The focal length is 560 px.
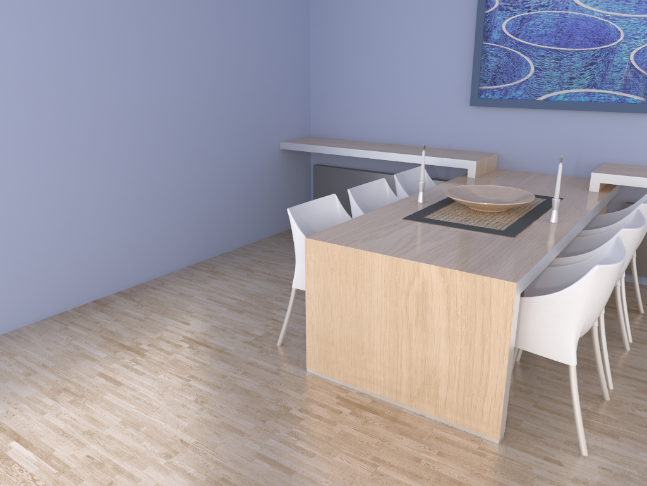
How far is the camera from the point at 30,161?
324cm

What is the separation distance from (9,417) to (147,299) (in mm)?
1339

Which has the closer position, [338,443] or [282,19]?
[338,443]

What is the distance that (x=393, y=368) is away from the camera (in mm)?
2548

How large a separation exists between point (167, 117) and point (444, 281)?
2552 millimetres

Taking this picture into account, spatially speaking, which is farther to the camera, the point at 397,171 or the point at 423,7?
the point at 397,171

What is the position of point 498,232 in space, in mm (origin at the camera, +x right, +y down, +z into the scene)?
(854, -51, 2728)

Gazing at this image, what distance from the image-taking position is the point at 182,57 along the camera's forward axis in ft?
13.1

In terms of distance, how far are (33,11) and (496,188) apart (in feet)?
9.30

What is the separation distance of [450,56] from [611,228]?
199 centimetres

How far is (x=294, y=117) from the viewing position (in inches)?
202

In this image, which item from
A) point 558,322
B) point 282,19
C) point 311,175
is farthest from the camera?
point 311,175

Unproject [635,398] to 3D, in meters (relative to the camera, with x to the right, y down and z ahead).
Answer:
(1.47, 0.73, 2.64)

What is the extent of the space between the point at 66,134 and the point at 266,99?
1850mm

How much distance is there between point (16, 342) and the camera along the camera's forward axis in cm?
318

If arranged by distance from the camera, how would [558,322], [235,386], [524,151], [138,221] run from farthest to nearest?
[524,151]
[138,221]
[235,386]
[558,322]

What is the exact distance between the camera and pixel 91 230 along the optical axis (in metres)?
3.64

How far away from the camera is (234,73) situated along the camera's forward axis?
4.43m

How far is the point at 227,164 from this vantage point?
454 cm

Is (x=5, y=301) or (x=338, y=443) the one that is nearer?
(x=338, y=443)

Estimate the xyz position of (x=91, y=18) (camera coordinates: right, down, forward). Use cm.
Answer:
(-140, -136, 339)

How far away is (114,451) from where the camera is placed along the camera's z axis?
229 cm

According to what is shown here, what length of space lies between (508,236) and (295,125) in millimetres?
2936
